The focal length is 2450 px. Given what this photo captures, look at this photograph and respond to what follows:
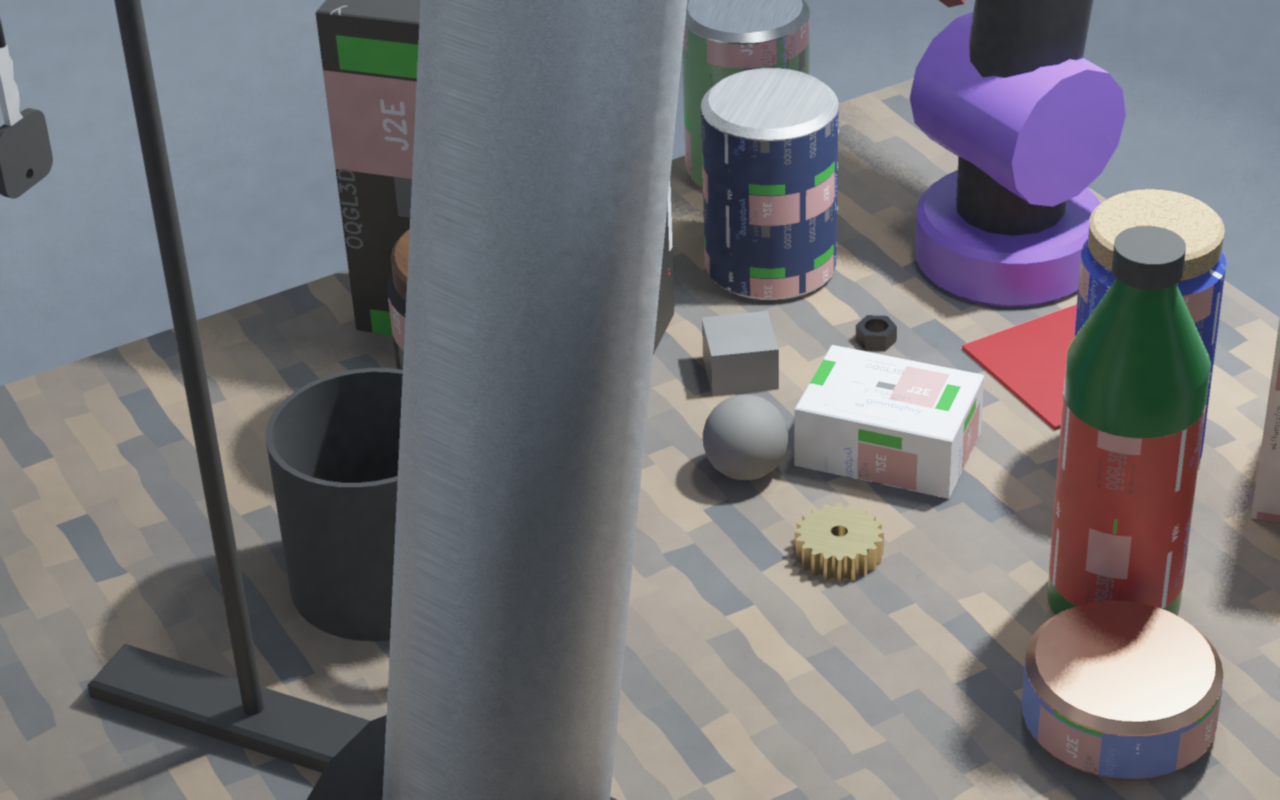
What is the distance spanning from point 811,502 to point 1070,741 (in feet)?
0.709

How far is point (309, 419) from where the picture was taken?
3.807 feet

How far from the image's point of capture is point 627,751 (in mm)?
1080

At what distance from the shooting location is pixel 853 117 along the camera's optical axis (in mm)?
1518

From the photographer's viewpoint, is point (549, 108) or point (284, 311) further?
point (284, 311)

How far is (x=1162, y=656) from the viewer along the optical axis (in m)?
1.065

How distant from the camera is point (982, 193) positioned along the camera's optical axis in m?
1.332

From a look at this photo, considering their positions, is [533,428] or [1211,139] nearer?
[533,428]

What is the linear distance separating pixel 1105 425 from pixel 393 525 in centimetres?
31.9

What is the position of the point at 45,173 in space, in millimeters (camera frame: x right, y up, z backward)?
(-209, 80, -863)

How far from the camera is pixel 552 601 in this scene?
75.3cm

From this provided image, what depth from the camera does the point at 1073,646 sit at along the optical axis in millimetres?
1072

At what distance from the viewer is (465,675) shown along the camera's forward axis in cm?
76.4

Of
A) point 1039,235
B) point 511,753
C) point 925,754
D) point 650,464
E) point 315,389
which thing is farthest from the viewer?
point 1039,235

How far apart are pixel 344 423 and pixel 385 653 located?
11.5 centimetres

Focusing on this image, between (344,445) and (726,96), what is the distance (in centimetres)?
30.0

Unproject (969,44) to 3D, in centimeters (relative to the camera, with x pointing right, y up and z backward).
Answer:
(17.6, 19.0, -131.0)
